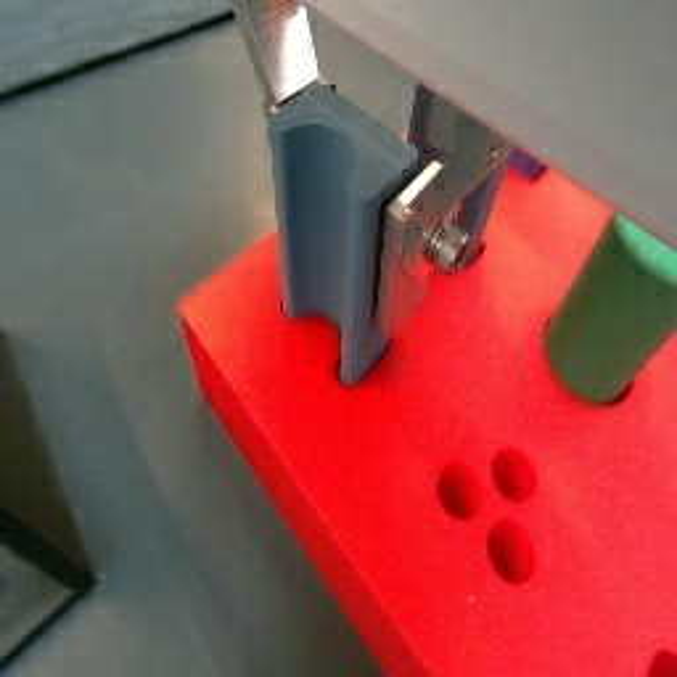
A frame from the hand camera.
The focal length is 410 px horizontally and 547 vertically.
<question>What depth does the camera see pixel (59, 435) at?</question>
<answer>186 millimeters</answer>
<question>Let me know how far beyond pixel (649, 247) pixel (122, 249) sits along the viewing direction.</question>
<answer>121 millimeters</answer>
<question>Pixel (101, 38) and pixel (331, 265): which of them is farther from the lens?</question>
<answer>pixel (101, 38)</answer>
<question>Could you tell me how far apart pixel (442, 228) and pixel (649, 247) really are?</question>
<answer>61 millimeters</answer>
